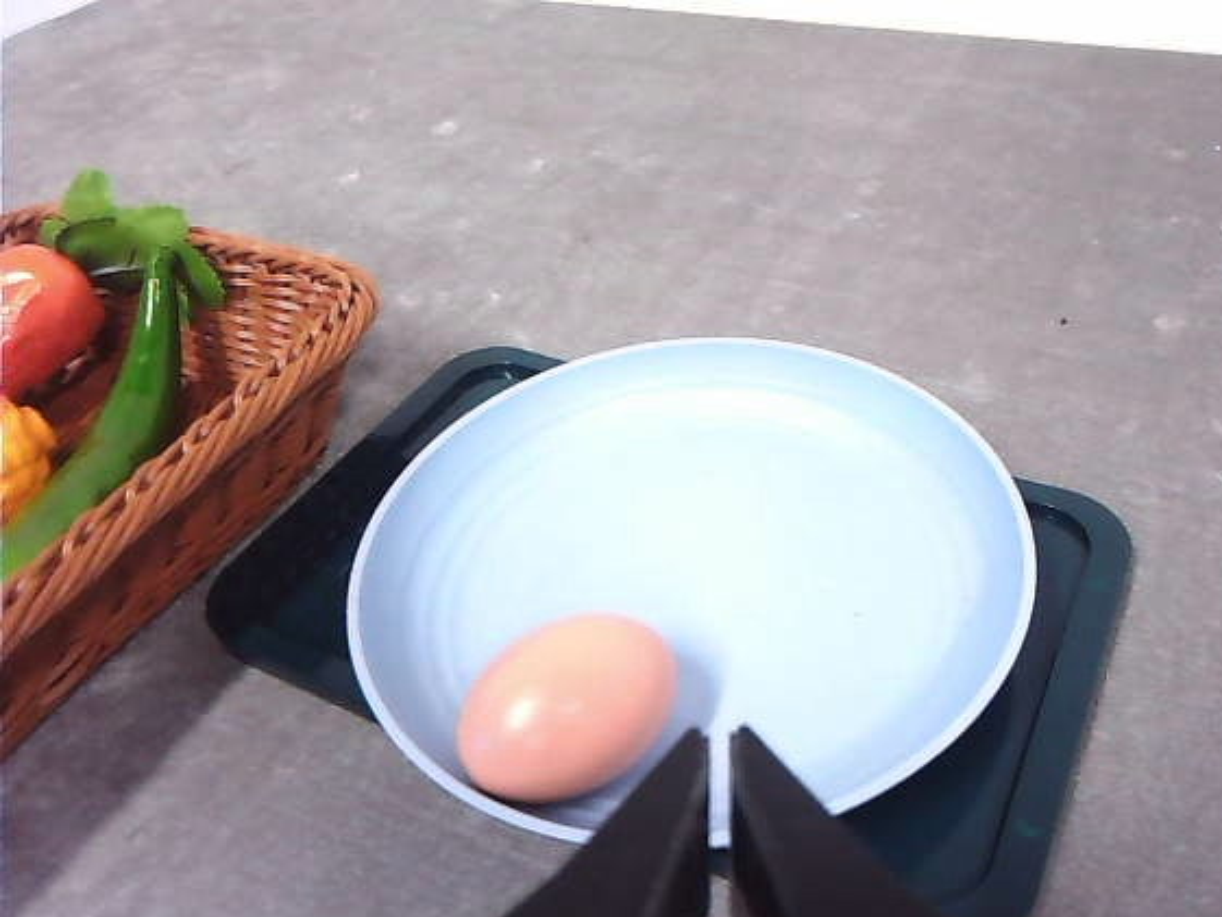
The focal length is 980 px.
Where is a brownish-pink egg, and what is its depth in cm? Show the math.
Pixel: (569, 708)
Edge pixels: (463, 762), (673, 656)
Span in the image = √((673 − 463)² + (762 − 656)²) = 235 px
True span ≈ 6.0 cm
Depth = focal length × true span ÷ span in the image = 980 × 6.0 ÷ 235 = 25.0 cm
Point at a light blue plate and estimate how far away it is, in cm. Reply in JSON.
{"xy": [783, 523], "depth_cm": 32.3}
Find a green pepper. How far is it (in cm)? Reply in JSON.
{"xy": [118, 414], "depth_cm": 34.3}
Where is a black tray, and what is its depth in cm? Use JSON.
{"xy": [1048, 717], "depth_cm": 26.9}
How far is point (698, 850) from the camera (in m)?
0.09
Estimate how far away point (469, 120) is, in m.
0.58
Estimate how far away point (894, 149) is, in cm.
51.6
